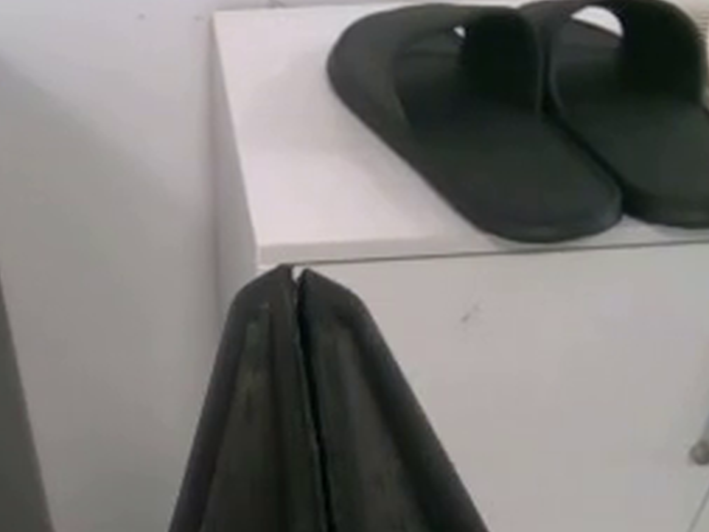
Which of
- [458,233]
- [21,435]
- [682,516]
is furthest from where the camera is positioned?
[21,435]

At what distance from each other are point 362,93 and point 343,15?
128 millimetres

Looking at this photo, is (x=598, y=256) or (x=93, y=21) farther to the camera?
(x=93, y=21)

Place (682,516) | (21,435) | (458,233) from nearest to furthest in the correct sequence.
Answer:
1. (458,233)
2. (682,516)
3. (21,435)

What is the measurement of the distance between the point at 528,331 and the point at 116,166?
12.12 inches

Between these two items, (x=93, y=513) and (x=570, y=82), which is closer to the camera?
(x=570, y=82)

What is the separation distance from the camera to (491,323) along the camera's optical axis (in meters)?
0.38

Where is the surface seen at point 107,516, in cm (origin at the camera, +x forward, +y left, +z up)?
(76.6, 21.5, -21.9)

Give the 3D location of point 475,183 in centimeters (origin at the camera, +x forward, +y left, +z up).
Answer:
(37.0, -4.5, 3.1)

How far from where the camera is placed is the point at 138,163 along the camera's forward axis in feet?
1.90

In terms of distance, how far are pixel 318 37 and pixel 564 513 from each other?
10.90 inches

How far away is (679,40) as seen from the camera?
0.45 metres

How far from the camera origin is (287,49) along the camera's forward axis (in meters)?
0.49

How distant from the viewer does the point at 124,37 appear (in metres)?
0.53

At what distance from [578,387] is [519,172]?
0.10 m

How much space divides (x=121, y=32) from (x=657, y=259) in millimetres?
324

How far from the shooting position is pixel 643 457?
1.447 feet

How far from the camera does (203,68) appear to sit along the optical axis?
549mm

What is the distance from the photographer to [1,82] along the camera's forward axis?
0.53 m

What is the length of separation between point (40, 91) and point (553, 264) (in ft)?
1.09

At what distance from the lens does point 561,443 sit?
42.7 cm

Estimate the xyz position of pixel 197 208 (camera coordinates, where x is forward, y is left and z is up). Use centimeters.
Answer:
(60.4, 10.5, 3.8)

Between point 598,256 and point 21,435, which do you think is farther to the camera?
point 21,435
